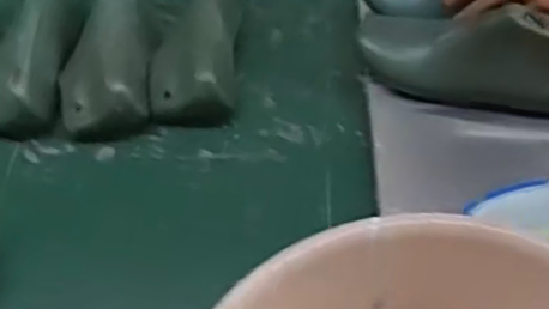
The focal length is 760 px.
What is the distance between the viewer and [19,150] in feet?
2.512

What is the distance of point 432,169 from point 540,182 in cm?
10.4

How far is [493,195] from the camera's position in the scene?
2.035ft

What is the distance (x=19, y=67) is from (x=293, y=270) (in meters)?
0.430

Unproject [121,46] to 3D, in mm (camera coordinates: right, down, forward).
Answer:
(-150, -107, 760)

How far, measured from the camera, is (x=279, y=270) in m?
0.462

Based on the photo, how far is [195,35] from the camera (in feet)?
2.521

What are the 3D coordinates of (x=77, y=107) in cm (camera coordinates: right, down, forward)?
(-19.6, -4.7, 76.7)

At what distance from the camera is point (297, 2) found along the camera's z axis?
0.858 meters

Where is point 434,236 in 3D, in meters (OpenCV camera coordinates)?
(0.105, 0.054, 0.491)

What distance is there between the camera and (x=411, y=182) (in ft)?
2.247

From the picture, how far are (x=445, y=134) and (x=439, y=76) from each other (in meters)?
0.056

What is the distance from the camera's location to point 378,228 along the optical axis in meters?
0.481

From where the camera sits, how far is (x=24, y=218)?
69.6 cm

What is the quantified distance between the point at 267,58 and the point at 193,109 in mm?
111

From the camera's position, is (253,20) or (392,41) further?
(253,20)

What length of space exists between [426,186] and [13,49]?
0.435 meters

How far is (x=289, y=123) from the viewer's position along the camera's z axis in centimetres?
76.1

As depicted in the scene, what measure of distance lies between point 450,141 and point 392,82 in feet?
0.265

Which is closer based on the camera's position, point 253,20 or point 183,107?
point 183,107
